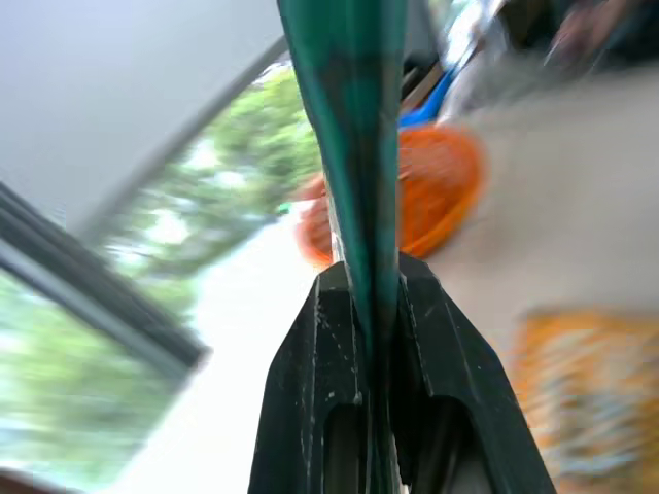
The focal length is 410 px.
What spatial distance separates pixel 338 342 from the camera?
0.209 ft

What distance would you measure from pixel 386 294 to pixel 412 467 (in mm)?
29

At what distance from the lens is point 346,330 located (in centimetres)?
6.5

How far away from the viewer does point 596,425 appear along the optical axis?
10.81 inches

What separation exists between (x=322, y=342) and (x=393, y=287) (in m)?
0.015

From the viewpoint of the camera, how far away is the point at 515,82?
2.887 feet

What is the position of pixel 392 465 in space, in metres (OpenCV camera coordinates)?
(0.011, 0.039, 0.072)

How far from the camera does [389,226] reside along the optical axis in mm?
64

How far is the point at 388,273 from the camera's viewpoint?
2.60 inches

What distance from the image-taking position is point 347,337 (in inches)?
2.53

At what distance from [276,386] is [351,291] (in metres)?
0.019

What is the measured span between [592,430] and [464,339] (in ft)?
0.939

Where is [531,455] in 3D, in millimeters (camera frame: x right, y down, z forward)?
(28, 28, 55)

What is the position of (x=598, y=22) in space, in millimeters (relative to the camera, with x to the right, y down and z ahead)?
(579, -489, 860)

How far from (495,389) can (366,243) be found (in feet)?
0.094

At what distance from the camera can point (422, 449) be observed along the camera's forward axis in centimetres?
6.2

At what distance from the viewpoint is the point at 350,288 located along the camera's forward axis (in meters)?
0.069

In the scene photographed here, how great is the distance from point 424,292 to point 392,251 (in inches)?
0.42
